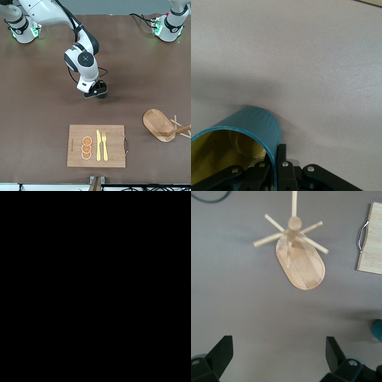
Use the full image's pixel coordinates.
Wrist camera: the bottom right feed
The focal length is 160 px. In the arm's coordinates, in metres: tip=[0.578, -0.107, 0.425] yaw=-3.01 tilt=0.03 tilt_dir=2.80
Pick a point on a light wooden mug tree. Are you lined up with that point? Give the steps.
Light wooden mug tree: pixel (300, 264)
Spot straight below the gripper: (282, 290)
Offset right in the picture ≈ 0.065 m
Offset up in the picture ≈ 0.096 m
Picture right, in the arm's axes = (cos(yaw), sin(yaw)) = (cos(-3.01), sin(-3.01)) = (-0.991, -0.131)
Picture up, in the arm's axes = (-sin(yaw), cos(yaw)) = (0.131, -0.991)
Move = offset right · picture right + offset up · picture up = 0.065 · (-0.991, -0.131) + 0.096 · (0.131, -0.991) = (-0.052, -0.104) m
Target = tip + move = (0.578, -0.107) + (-0.052, -0.104) = (0.526, -0.211) m
Distance to move = √((-0.052)² + (-0.104)²) = 0.116 m
Lined up (within 0.02 m)? 0.116 ≥ 0.02, so no
